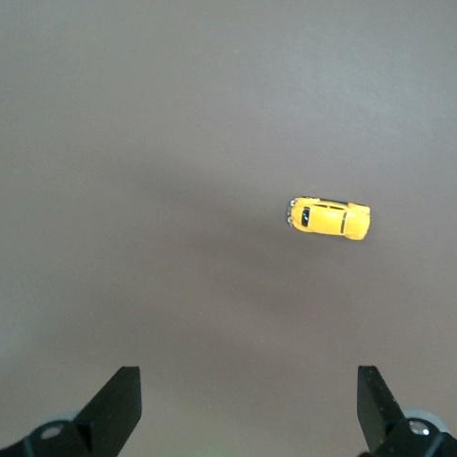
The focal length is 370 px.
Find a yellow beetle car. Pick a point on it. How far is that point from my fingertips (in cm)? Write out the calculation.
Where the fingertips would meet: at (250, 372), depth ~ 16.4 cm
Yellow beetle car: at (311, 214), depth ~ 47.2 cm
Forward = object depth - fingertip depth = 47.2 - 16.4 = 30.8 cm
Right of the fingertips ~ 5.9 cm
Down from the fingertips ~ -8.5 cm
Total distance = sqrt(forward**2 + right**2 + down**2) = sqrt(30.8**2 + 5.9**2 + (-8.5)**2) = 32.5 cm
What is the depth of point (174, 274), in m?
0.543
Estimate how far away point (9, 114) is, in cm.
50.2
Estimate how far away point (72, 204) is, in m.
0.528
